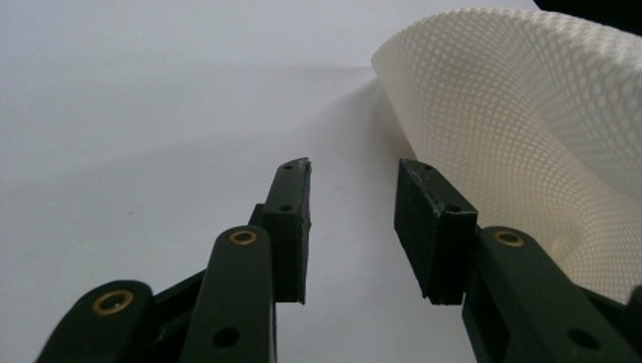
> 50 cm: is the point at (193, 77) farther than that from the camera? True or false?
False.
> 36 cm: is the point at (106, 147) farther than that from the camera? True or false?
False.
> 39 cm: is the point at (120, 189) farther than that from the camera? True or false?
False.
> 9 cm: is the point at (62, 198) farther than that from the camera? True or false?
True.
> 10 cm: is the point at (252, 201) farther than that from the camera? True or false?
True.
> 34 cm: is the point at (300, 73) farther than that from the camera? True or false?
False.
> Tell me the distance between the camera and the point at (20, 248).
14.9 cm.
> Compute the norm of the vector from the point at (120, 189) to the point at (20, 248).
4.7 cm.
